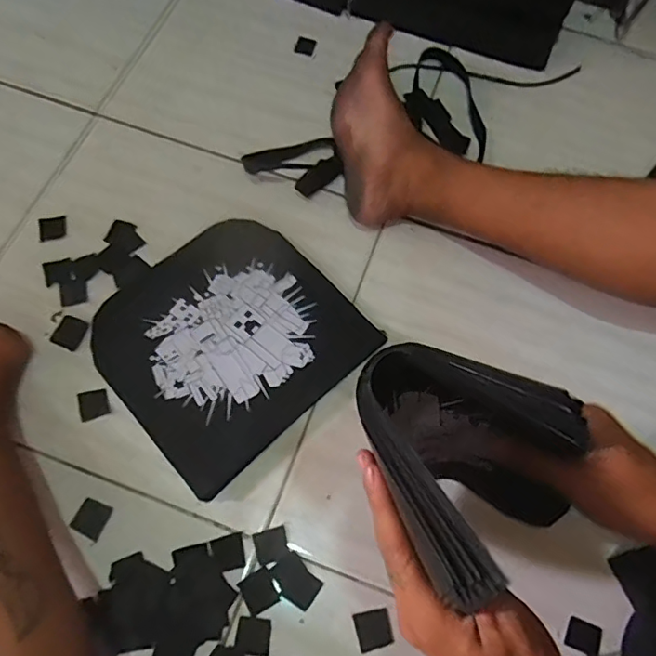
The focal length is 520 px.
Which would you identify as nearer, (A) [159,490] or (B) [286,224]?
(A) [159,490]

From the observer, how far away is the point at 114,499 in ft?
1.682

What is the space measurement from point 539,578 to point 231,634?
0.297 meters

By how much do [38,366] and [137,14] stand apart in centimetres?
52.7

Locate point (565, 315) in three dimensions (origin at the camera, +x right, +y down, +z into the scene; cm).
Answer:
(27.3, -1.4, 59.8)

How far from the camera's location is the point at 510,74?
720mm

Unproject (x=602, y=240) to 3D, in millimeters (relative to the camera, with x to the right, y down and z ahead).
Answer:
(267, -85, 506)

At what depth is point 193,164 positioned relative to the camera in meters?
0.655

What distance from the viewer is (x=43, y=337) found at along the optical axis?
563 mm

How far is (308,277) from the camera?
0.595m

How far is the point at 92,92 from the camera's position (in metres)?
0.697

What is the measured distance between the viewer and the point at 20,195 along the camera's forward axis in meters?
0.629

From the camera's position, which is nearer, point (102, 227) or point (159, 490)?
point (159, 490)

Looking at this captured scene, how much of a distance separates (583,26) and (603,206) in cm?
43.6

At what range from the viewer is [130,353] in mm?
552

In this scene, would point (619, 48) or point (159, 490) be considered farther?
point (619, 48)

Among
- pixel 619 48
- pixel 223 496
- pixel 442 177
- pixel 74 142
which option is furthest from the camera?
pixel 619 48

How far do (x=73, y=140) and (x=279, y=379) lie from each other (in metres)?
0.414

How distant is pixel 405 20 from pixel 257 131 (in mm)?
302

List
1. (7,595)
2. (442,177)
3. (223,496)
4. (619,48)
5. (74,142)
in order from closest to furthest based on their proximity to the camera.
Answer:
(7,595)
(223,496)
(442,177)
(74,142)
(619,48)

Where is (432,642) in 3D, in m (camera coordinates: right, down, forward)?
(0.058, 0.176, 0.291)

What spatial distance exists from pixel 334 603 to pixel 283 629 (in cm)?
5.2

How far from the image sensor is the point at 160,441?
1.705 feet
